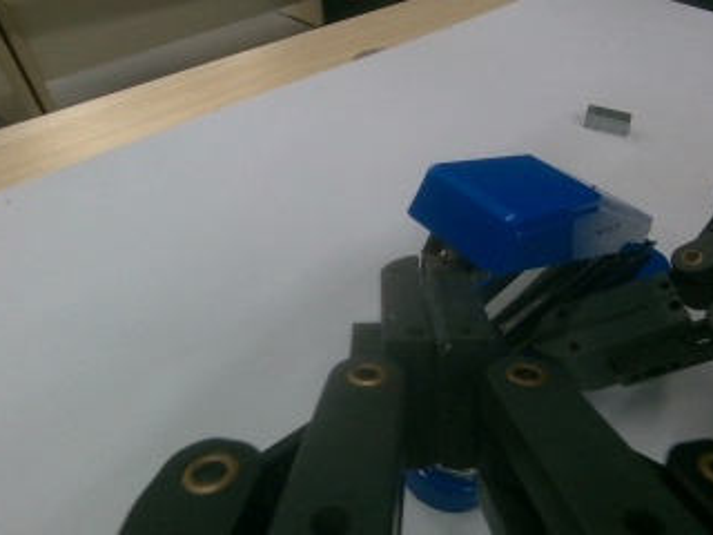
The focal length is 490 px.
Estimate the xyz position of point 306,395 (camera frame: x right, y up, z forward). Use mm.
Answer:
(-16, -41, 156)

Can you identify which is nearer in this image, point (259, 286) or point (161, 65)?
point (259, 286)

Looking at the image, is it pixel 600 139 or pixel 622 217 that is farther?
pixel 600 139

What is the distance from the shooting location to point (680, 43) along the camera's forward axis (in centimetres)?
34.6

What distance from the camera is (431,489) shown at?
13.0 cm

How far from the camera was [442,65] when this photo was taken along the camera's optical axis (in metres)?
0.317

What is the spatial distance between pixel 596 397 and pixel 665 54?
11.68 inches

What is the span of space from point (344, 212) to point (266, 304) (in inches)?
2.32

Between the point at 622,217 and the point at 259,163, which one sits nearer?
the point at 622,217

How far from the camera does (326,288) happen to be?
0.187 meters

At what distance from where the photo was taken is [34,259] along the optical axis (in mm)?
196

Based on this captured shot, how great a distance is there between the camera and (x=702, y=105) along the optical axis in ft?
0.938

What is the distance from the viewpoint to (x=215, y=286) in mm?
188

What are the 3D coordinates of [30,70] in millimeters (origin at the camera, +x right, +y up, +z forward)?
(-762, 461, 1148)

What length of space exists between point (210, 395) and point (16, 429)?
57mm

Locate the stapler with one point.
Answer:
(511, 208)

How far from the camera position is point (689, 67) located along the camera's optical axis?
0.321 meters

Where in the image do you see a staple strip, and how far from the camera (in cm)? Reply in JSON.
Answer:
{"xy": [607, 121], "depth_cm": 26.2}

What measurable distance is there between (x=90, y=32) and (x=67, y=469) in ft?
4.435
